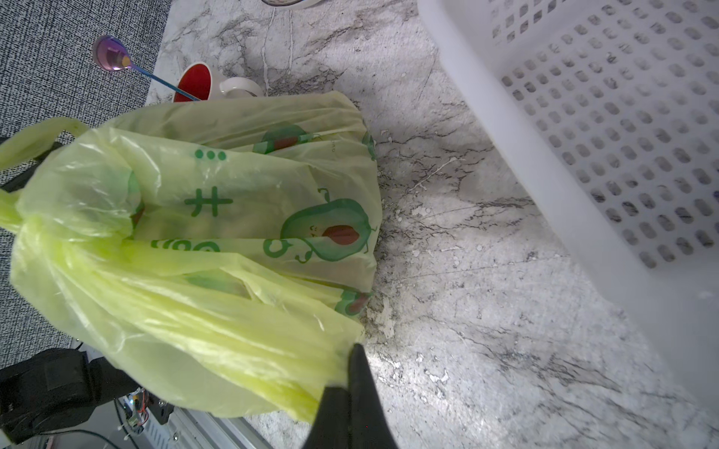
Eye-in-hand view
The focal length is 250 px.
The real-world distance between pixel <550, 262> and pixel <475, 80> is approximately 14 cm.
The estimated depth of pixel <437, 237> from the camera is 24 cm.
Of pixel <475, 80> and pixel <525, 50>, the one sitting further away is pixel <525, 50>.
Relative to the camera, pixel <550, 262> sits at a depth of 20 cm.
Of the two, pixel <506, 141> and pixel <386, 163>, the farther is pixel <386, 163>.
